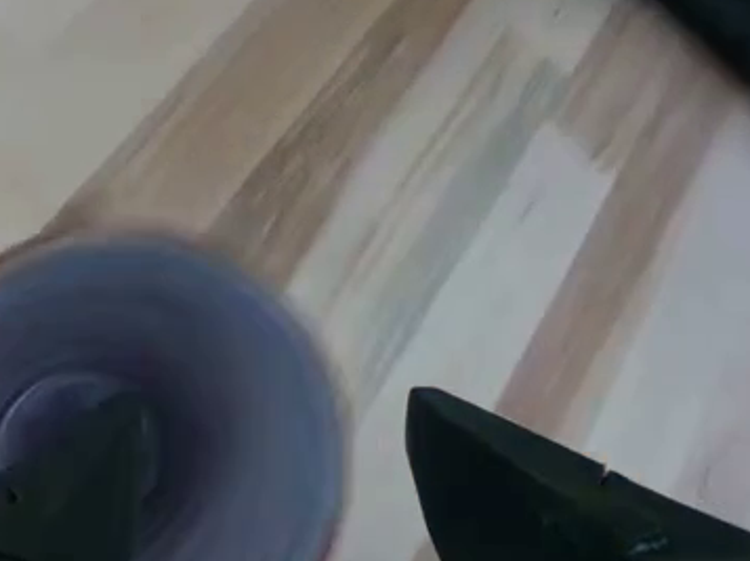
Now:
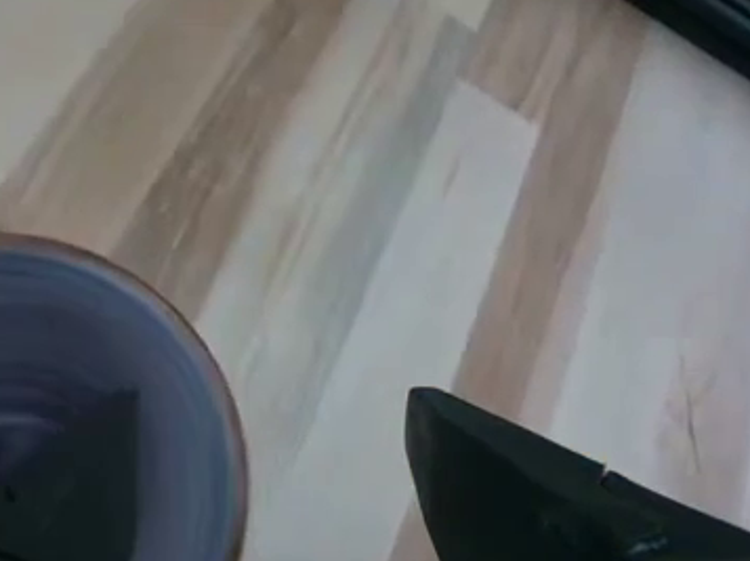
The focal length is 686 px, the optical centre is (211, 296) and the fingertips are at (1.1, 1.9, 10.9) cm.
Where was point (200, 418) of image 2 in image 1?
[294, 396]
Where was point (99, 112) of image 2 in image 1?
[211, 96]
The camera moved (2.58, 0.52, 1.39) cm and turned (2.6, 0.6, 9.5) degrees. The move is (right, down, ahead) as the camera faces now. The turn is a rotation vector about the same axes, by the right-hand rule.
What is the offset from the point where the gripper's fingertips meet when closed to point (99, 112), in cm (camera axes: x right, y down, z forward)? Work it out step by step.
In image 1: (211, 96)
Lens distortion: small
Corrected for the turn = (211, 96) rotated by (-2.6, -0.6, -9.5) degrees = (174, 132)
Disparity in x = 174 - 99 = 75 px
Pixels from centre = 174 - 211 = -37 px
Depth = (focal length * move right - pixels from centre * move ahead) / disparity = (686 * 2.58 - (-37) * 1.39) / 75 = (1769.88 - (-51.43)) / 75 = 1821.31 / 75 = 24.3 cm
Right of the camera = (x - centre x) * depth / focal length = (99 - 211) * 24.3 / 686 = -4.0 cm
Down from the camera = (y - centre y) * depth / focal length = (112 - 296) * 24.3 / 686 = -6.5 cm
From the fingertips = (right, down, depth) - fingertips = (-4.0, -6.5, 24.3) - (1.1, 1.9, 10.9) = (-5.1, -8.4, 13.4) cm
Between the fingers? no
